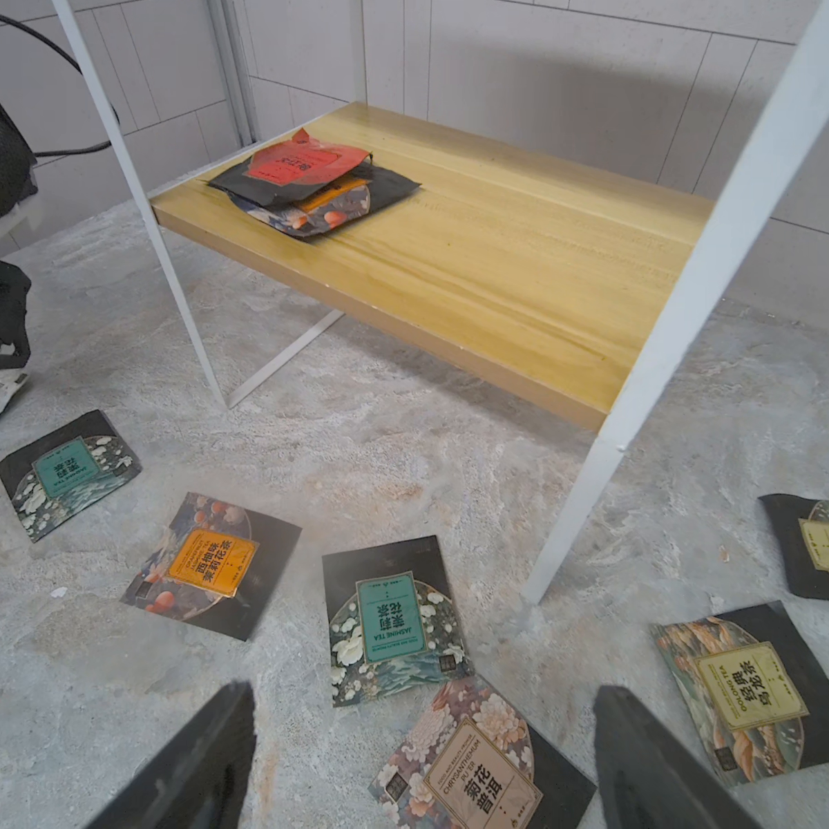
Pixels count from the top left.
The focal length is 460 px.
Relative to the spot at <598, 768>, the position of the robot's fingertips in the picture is higher.
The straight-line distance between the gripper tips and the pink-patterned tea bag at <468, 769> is 18.7 centimeters.
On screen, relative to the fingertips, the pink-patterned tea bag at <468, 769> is lower.
